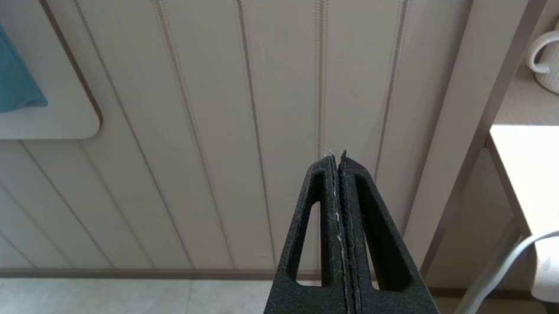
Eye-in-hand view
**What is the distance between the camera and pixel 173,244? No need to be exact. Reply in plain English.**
Pixel 173,244 lies at roughly 110 centimetres from the camera.

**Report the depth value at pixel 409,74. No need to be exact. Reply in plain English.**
Along the camera's viewing axis, pixel 409,74 is 61 centimetres out.

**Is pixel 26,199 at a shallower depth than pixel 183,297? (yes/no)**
yes

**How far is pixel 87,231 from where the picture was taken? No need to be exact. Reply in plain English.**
Pixel 87,231 sits 110 centimetres from the camera.

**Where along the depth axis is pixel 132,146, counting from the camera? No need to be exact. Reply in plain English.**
Pixel 132,146 sits 82 centimetres from the camera.

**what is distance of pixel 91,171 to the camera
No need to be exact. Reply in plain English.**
Pixel 91,171 lies at roughly 89 centimetres from the camera.

